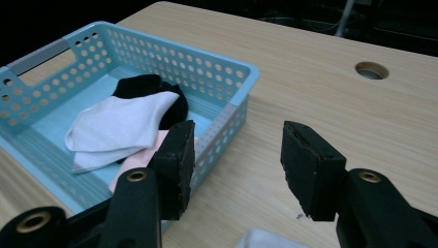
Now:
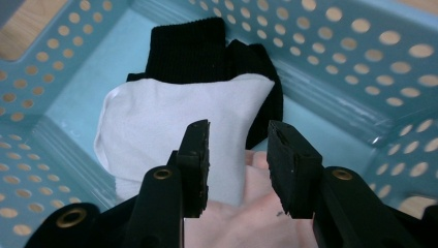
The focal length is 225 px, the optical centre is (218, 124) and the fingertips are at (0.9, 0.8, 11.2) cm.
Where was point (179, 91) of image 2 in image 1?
[128, 101]
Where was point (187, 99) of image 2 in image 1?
[131, 103]
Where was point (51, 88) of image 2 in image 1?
[43, 108]
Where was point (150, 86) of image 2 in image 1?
[111, 99]
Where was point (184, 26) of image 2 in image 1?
[137, 77]
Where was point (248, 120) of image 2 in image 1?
[161, 112]
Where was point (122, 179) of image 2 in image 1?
[81, 152]
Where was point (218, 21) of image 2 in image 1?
[156, 76]
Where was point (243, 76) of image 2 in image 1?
[163, 93]
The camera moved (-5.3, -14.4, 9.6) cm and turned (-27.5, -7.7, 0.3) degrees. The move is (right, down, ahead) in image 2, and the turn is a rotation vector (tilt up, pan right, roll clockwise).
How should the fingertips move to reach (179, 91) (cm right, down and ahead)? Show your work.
Match in image 1: (128, 101)
Lens distortion: small
Without the rotation = (128, 101) rotated by (27.5, 7.7, -0.3) degrees = (149, -19)
Parallax in y = -19 − 91 = -110 px
Pixels from centre = -19 − 124 = -143 px
Depth = (focal length × move down − pixels from centre × move ahead) / parallax = (225 × (-14.4) − (-143) × 9.6) / (-110) = (-3240 − (-1372.8)) / (-110) = -1867.2 / (-110) = 17.0 cm
Right of the camera = (x − centre x) × depth / focal length = (179 − 218) × 17.0 / 225 = -2.9 cm
Down from the camera = (y − centre y) × depth / focal length = (91 − 124) × 17.0 / 225 = -2.5 cm
Offset = (right, down, depth) − fingertips = (-2.9, -2.5, 17.0) − (0.9, 0.8, 11.2) = (-3.8, -3.3, 5.8) cm
Between the fingers? no
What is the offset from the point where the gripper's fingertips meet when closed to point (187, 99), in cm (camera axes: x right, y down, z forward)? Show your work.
Match in image 1: (131, 103)
Lens distortion: small
Without the rotation = (131, 103) rotated by (27.5, 7.7, -0.3) degrees = (152, -17)
Parallax in y = -17 − 99 = -116 px
Pixels from centre = -17 − 124 = -141 px
Depth = (focal length × move down − pixels from centre × move ahead) / parallax = (225 × (-14.4) − (-141) × 9.6) / (-116) = (-3240 − (-1353.6)) / (-116) = -1886.4 / (-116) = 16.3 cm
Right of the camera = (x − centre x) × depth / focal length = (187 − 218) × 16.3 / 225 = -2.2 cm
Down from the camera = (y − centre y) × depth / focal length = (99 − 124) × 16.3 / 225 = -1.8 cm
Offset = (right, down, depth) − fingertips = (-2.2, -1.8, 16.3) − (0.9, 0.8, 11.2) = (-3.1, -2.6, 5.1) cm
Between the fingers? no
